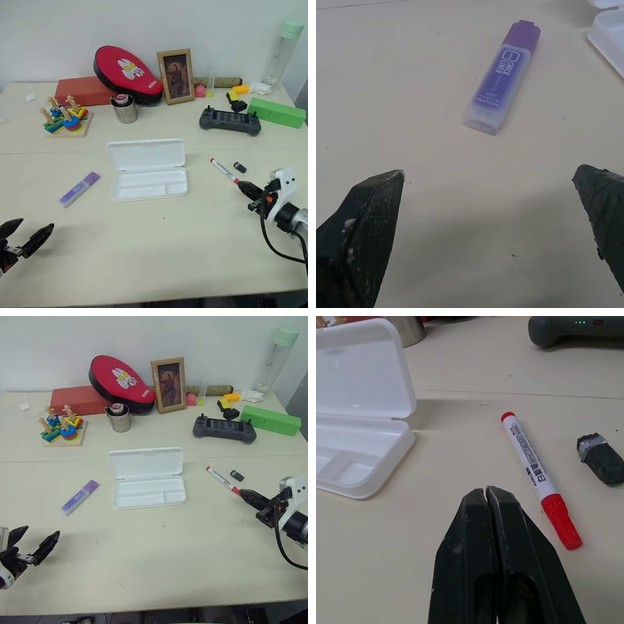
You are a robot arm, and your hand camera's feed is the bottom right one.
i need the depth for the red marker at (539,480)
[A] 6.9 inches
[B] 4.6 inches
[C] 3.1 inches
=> A
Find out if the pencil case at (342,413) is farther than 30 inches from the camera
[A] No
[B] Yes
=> A
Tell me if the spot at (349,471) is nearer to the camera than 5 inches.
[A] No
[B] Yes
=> A
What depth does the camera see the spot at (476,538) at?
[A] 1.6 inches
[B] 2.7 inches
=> B
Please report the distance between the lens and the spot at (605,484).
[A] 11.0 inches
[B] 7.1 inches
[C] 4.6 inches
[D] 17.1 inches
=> B
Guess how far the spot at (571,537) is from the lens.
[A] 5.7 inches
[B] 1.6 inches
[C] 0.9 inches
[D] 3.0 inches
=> A
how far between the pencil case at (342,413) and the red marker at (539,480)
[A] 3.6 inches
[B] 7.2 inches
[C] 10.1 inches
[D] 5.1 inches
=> C
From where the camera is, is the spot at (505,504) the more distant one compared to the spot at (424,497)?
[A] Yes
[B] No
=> B
